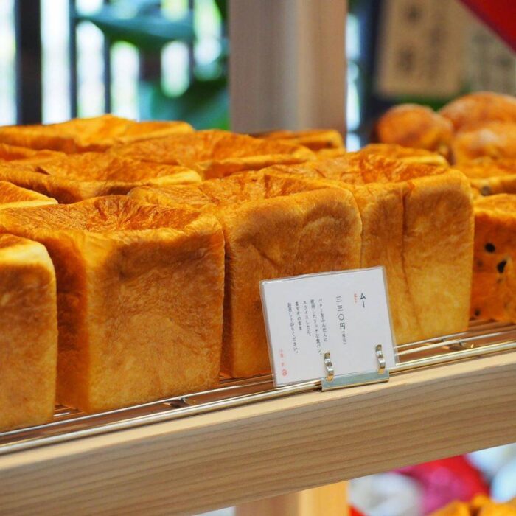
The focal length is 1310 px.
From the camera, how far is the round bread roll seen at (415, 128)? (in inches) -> 59.8
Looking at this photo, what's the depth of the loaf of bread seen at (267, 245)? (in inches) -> 36.8
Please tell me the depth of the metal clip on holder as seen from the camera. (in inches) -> 35.6
